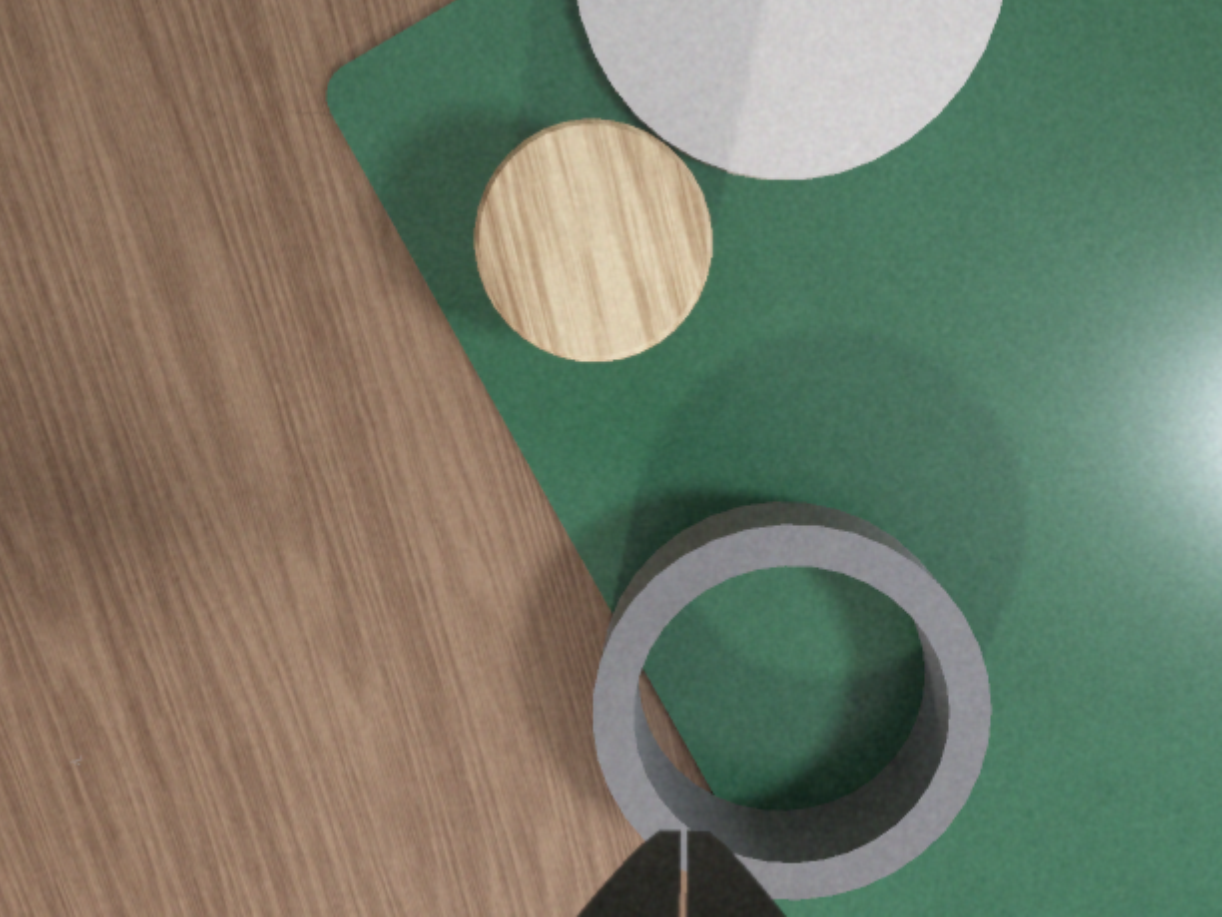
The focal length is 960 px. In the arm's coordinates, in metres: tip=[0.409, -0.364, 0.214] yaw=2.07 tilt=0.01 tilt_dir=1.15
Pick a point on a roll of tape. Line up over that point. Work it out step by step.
Roll of tape: at (855, 820)
Spot straight below the gripper: (685, 597)
Offset right in the image ≈ 0.044 m
Offset up in the image ≈ -0.055 m
Image right, in the arm's axes = (cos(yaw), sin(yaw)) = (cos(2.07), sin(2.07)) = (-0.479, 0.878)
Image up, in the arm's axes = (-sin(yaw), cos(yaw)) = (-0.878, -0.479)
Move = offset right · image right + offset up · image up = 0.044 · (-0.479, 0.878) + (-0.055) · (-0.878, -0.479) = (0.027, 0.065) m
Goal = tip + move = (0.409, -0.364) + (0.027, 0.065) = (0.436, -0.299) m
Length of the move = √(0.027² + 0.065²) = 0.070 m
Lined up before the move (within 0.02 m)? 0.070 ≥ 0.02, so no
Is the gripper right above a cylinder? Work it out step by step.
Cylinder: at (594, 240)
Spot straight below the gripper: (685, 597)
Offset right in the image ≈ -0.021 m
Offset up in the image ≈ 0.090 m
Image right, in the arm's axes = (cos(yaw), sin(yaw)) = (cos(2.07), sin(2.07)) = (-0.479, 0.878)
Image up, in the arm's axes = (-sin(yaw), cos(yaw)) = (-0.878, -0.479)
Move = offset right · image right + offset up · image up = -0.021 · (-0.479, 0.878) + 0.090 · (-0.878, -0.479) = (-0.069, -0.062) m
Goal = tip + move = (0.409, -0.364) + (-0.069, -0.062) = (0.340, -0.426) m
Length of the move = √((-0.069)² + (-0.062)²) = 0.093 m
Lined up (within 0.02 m)? 0.093 ≥ 0.02, so no
